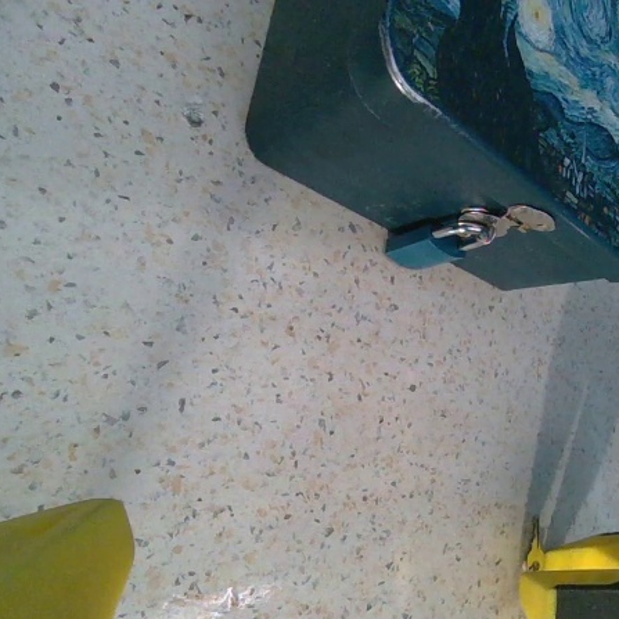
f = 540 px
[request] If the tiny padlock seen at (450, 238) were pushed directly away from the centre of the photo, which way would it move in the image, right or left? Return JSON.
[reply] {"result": "right"}
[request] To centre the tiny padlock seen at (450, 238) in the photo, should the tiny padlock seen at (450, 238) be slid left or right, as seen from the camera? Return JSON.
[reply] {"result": "left"}
